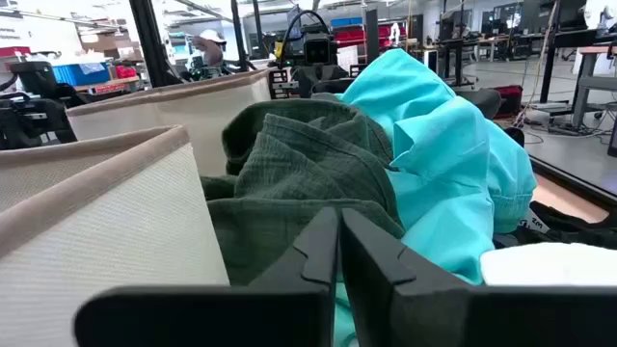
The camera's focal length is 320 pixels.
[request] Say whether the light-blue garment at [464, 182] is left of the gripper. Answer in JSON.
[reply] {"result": false}
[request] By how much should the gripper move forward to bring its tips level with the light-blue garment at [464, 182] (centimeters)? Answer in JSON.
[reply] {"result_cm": 11.2}
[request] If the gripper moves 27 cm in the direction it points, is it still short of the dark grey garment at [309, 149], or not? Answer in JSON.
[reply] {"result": false}
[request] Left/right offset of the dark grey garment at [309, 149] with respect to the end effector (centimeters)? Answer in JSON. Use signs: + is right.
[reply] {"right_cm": -0.8}
